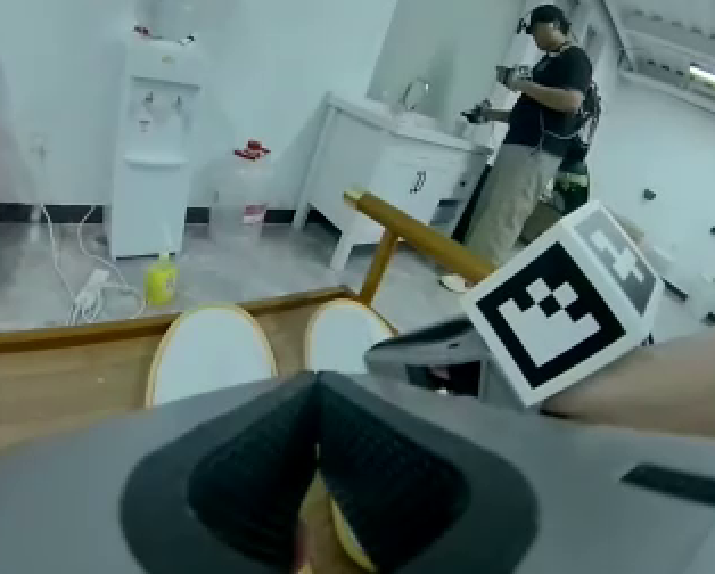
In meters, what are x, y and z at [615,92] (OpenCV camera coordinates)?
(3.431, -2.252, 3.475)

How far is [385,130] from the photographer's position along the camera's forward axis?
137.3 cm

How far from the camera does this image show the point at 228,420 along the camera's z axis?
0.259 feet

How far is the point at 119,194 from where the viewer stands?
1019mm

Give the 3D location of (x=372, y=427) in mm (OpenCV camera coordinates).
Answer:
(4, 36, 88)

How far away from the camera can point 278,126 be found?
4.933 ft

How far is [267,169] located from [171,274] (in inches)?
24.94

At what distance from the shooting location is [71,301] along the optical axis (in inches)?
37.38

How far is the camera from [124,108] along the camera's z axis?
2.773ft

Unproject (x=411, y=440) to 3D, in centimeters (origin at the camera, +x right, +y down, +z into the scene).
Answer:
(1.2, 3.4, 7.6)

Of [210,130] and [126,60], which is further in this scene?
[210,130]

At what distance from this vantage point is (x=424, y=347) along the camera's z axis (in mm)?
239

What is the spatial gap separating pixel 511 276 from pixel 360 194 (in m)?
0.290

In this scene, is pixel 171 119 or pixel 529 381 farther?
pixel 171 119

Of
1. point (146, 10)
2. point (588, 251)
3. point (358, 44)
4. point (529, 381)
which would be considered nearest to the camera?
point (588, 251)

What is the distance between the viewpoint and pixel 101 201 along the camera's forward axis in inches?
48.31

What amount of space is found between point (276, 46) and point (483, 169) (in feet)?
4.695

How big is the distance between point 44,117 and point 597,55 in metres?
5.052

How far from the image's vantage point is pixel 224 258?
1.479 meters

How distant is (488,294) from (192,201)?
5.319 ft

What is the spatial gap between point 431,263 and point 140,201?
5.694ft

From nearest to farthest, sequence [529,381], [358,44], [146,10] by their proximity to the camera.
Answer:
[529,381] < [146,10] < [358,44]

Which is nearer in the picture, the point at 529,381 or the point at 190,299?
the point at 529,381
